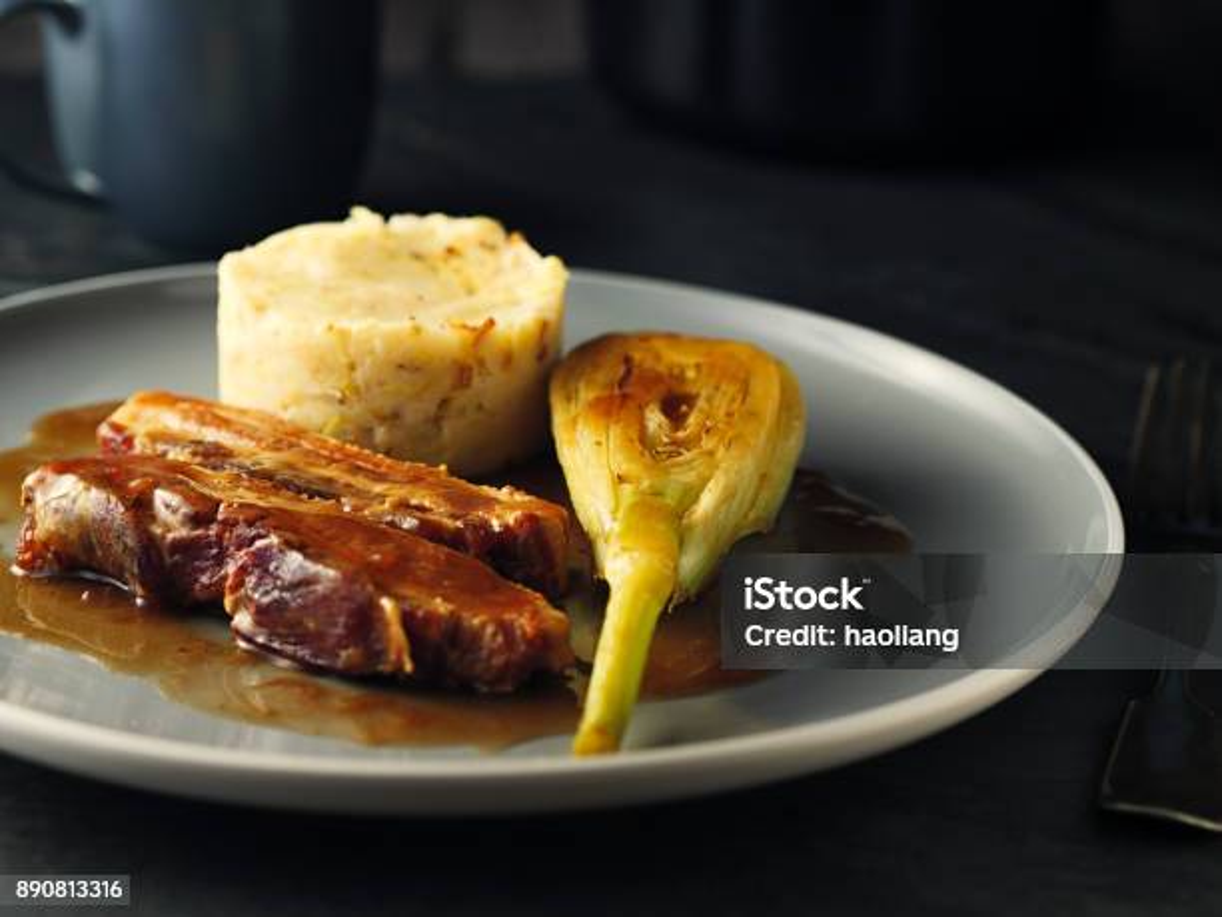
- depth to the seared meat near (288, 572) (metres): 0.552
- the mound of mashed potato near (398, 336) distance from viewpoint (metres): 0.629
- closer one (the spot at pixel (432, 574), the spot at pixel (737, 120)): spot at pixel (432, 574)
